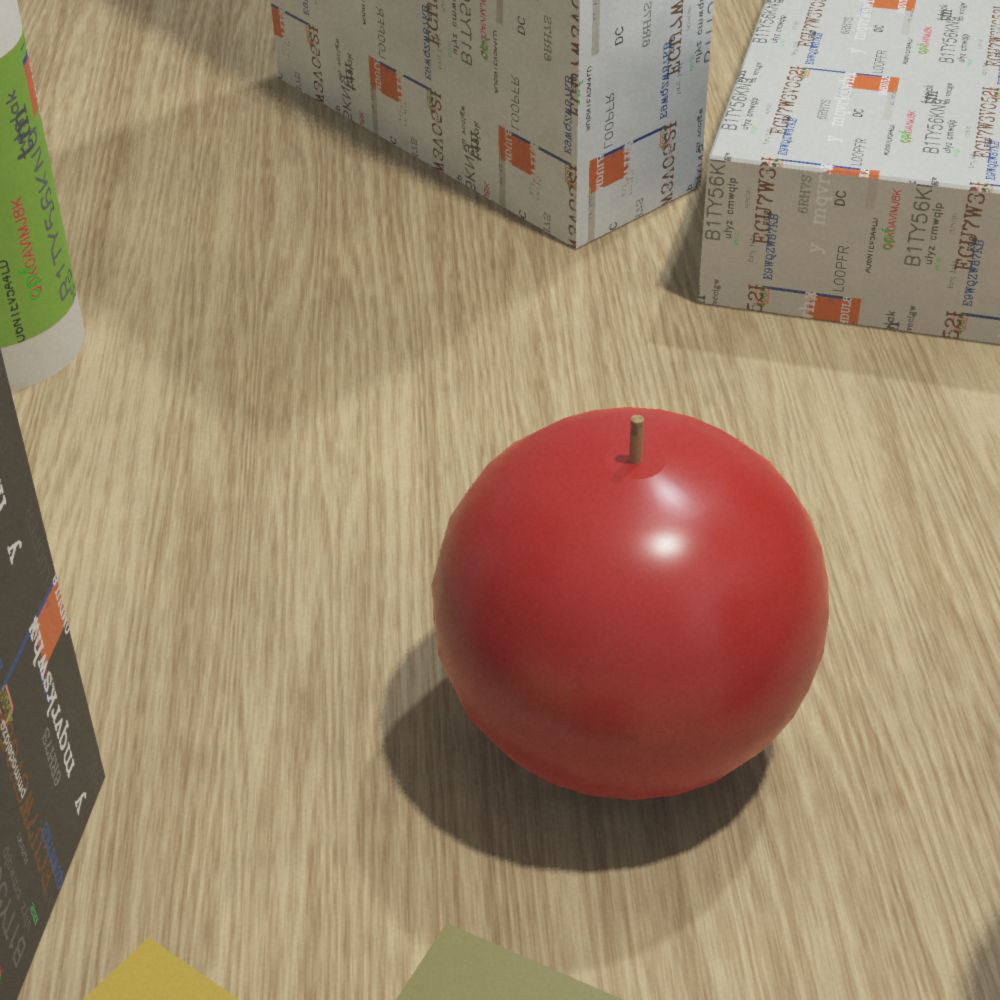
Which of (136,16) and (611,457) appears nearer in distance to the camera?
(611,457)

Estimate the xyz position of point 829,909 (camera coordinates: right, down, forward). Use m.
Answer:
(0.066, 0.082, 0.351)

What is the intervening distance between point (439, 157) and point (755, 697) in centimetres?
29.0

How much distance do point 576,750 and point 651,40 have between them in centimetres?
25.8

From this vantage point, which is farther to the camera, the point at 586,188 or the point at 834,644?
the point at 586,188

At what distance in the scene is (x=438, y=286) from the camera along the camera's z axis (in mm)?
525

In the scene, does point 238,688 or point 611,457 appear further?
point 238,688

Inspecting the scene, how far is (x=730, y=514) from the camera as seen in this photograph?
1.098 feet

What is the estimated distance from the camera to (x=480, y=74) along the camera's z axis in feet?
1.760

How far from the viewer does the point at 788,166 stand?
0.480m

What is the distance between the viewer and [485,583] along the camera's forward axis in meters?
0.338

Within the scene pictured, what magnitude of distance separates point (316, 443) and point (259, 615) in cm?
6.7

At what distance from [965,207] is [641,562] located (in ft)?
0.654

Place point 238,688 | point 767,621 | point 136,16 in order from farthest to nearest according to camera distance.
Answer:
point 136,16 → point 238,688 → point 767,621

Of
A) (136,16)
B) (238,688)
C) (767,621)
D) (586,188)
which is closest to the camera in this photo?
(767,621)

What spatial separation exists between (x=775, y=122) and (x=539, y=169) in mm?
76

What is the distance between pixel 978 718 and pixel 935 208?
0.155 meters

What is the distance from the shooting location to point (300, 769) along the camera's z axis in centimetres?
38.1

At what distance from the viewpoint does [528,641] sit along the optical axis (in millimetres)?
331

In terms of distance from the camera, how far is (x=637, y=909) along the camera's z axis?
0.352 meters

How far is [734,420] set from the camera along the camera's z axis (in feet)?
1.553

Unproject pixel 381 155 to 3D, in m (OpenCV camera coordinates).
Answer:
(-0.040, -0.116, 0.586)

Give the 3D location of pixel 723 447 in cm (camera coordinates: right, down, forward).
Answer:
(4.5, -1.1, 34.9)
